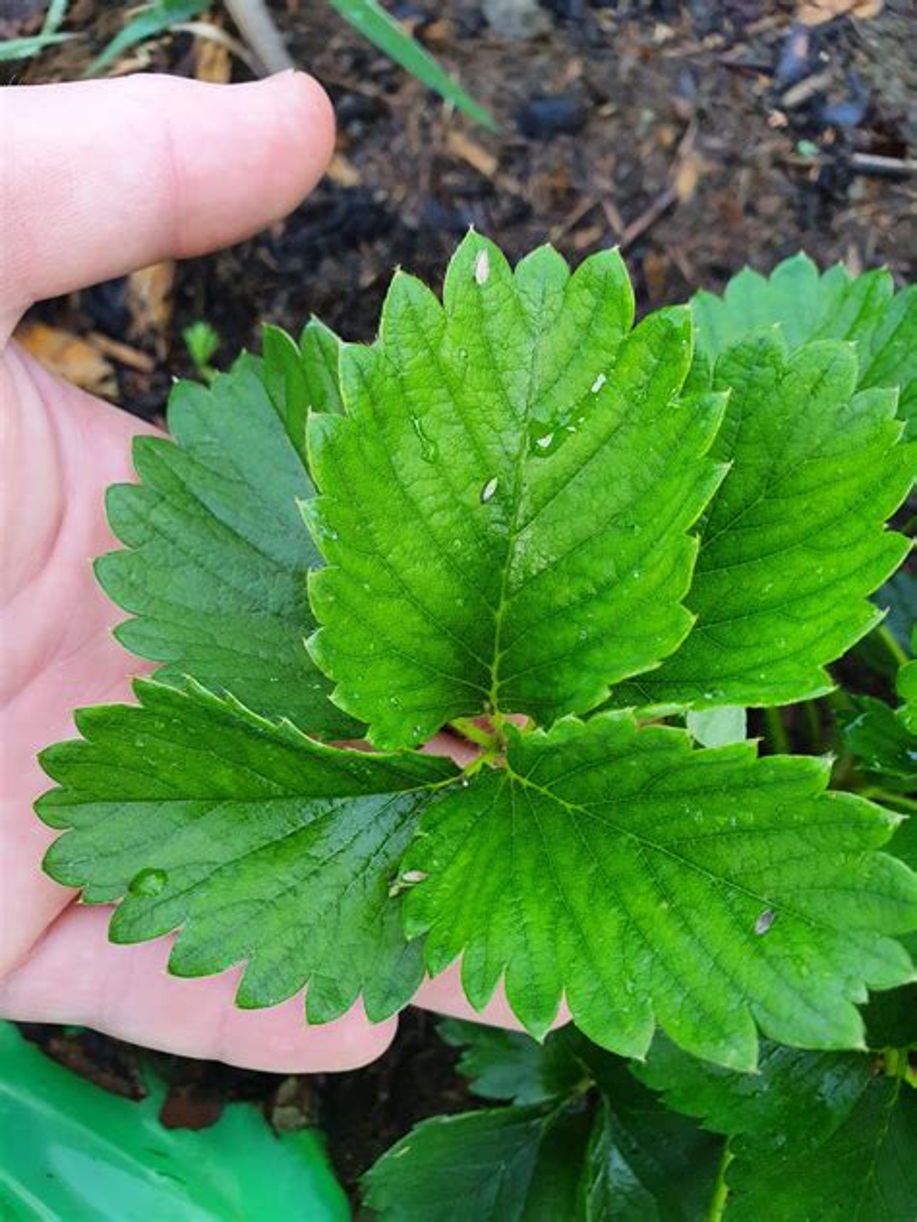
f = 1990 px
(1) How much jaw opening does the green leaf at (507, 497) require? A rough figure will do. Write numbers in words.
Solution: Five centimetres
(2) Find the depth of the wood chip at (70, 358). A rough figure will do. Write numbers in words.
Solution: Thirty-eight centimetres
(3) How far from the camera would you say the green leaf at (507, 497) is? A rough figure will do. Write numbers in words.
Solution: Twenty-six centimetres
